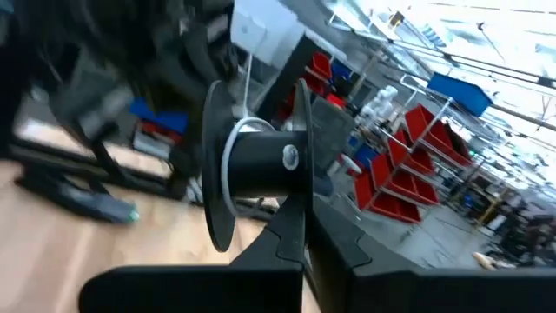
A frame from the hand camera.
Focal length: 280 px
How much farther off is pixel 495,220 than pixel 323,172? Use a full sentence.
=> How much farther pixel 495,220 is than pixel 323,172 from the camera: 189 cm.
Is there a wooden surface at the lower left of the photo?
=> Yes, there is
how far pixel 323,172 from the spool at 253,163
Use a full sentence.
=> The direct distance between pixel 323,172 and the spool at 253,163 works out to 253 cm.
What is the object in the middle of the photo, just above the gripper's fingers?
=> A black spool
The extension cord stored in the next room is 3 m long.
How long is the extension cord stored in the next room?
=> 3 m
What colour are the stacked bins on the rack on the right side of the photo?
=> Red
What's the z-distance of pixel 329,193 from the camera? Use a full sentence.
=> The distance from the camera to pixel 329,193 is 236 cm.
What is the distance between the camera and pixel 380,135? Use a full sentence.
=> Relative to the camera, pixel 380,135 sits at a depth of 349 cm.
